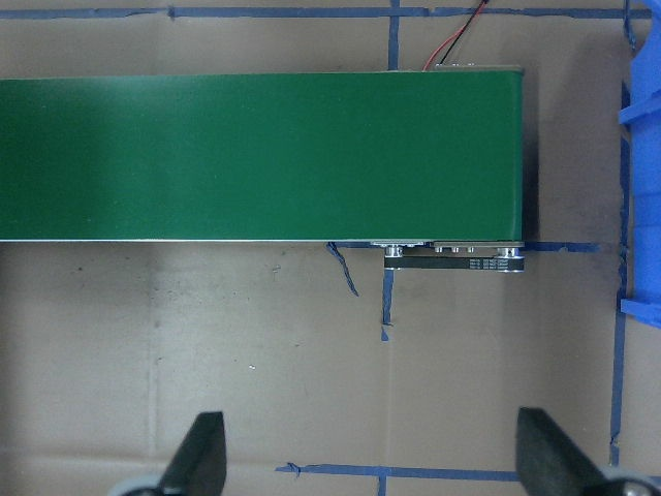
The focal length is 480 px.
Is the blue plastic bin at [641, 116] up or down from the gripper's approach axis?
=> up
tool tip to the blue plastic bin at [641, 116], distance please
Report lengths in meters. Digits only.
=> 0.436
